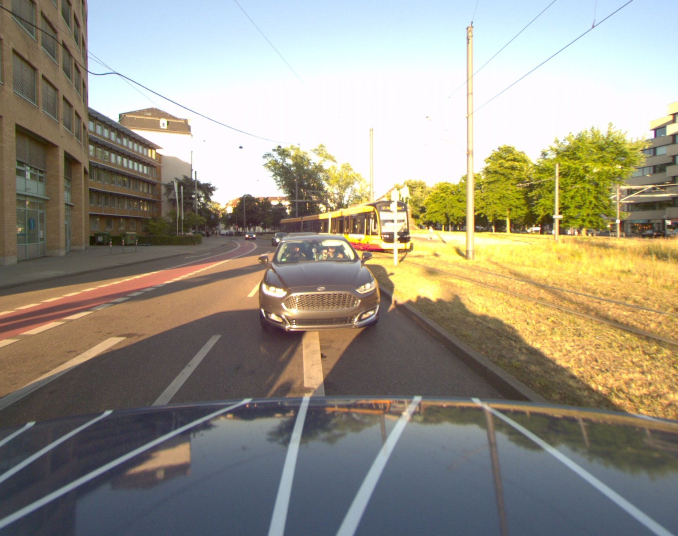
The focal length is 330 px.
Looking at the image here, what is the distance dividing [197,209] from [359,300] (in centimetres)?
5310

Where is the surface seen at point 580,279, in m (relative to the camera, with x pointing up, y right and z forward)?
(-0.28, 7.54, 11.43)

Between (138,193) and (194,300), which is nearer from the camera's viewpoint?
(194,300)

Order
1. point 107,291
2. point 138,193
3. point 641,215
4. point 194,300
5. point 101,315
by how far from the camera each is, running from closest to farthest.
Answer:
point 101,315 → point 194,300 → point 107,291 → point 138,193 → point 641,215

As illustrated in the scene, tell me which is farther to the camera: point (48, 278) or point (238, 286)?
point (48, 278)

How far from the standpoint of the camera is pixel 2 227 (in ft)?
43.6

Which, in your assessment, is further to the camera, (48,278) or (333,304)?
(48,278)

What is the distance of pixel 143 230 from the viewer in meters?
50.0

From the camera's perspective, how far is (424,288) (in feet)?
29.9

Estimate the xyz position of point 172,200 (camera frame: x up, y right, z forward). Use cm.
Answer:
(1233, -3083, 5641)

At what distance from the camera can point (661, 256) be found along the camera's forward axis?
1797cm

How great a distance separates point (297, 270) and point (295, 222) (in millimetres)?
41320

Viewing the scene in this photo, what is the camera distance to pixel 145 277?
485 inches

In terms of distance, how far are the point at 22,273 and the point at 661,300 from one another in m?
20.5

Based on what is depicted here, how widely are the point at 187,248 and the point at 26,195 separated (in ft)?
50.5

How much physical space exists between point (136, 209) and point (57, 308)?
48719 mm

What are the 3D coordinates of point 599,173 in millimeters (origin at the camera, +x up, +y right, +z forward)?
(12875, 34473, 46928)

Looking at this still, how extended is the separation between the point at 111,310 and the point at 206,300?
80.5 inches

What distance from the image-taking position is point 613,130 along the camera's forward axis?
47.4 metres

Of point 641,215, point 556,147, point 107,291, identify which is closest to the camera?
point 107,291

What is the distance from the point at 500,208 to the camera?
2401 inches

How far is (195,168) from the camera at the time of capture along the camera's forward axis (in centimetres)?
6099

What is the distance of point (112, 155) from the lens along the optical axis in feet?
142
